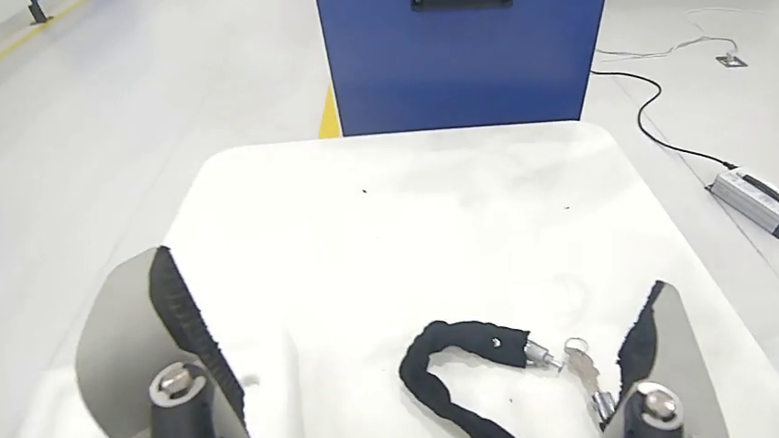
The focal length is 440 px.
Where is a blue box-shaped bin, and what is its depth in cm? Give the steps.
Pixel: (476, 22)
Edge pixels: (322, 22), (603, 2)
Size in pixels = √((603 - 322)² + (22 - 2)²) = 282 px
Actual size ≈ 39.8 cm
Distance = focal length × actual size / size in pixels = 440 × 39.8 / 282 = 62.1 cm
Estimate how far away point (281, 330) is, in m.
0.379
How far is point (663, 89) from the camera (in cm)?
198.1
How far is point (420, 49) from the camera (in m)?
0.641
